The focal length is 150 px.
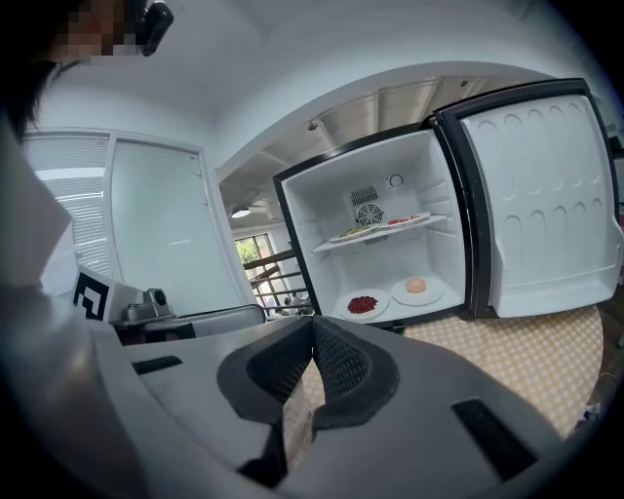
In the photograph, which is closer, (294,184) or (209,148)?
(294,184)

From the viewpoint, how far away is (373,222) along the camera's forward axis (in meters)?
0.48

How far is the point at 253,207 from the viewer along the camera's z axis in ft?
13.69

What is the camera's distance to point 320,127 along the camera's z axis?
271.0 centimetres

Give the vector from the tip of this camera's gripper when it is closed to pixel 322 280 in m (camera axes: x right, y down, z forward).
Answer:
(0.033, 0.051, 0.315)

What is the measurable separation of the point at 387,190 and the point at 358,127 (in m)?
3.96

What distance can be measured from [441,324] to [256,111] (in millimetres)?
2073

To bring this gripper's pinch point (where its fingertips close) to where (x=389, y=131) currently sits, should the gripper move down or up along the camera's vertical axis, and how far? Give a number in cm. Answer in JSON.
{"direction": "up", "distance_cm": 29.6}

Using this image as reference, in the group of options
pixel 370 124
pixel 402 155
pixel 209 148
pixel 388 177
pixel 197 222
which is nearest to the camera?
pixel 402 155

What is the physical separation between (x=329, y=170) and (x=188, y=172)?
161.7 cm

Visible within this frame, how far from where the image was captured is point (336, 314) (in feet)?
1.35

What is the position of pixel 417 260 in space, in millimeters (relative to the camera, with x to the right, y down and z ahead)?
(366, 57, 455)

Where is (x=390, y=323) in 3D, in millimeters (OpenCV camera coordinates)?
(199, 203, 331)

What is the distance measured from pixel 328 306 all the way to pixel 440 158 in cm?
46.8

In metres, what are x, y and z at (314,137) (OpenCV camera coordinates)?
(0.028, -2.691, 3.254)

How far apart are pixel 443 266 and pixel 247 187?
4495 mm

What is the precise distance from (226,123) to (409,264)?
2.32m

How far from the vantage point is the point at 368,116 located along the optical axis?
2740 mm

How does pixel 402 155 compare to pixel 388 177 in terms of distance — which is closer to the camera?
pixel 402 155

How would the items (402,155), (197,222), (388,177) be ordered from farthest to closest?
(197,222), (388,177), (402,155)

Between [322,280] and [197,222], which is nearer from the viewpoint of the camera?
[322,280]

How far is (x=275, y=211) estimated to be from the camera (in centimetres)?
461.2

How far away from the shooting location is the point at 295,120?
1158mm

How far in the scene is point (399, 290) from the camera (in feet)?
1.33

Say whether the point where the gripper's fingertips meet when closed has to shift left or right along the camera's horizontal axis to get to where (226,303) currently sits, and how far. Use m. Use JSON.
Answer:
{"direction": "left", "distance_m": 0.814}

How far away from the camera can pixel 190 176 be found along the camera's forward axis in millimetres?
1162

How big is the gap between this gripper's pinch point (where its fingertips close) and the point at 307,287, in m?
0.29
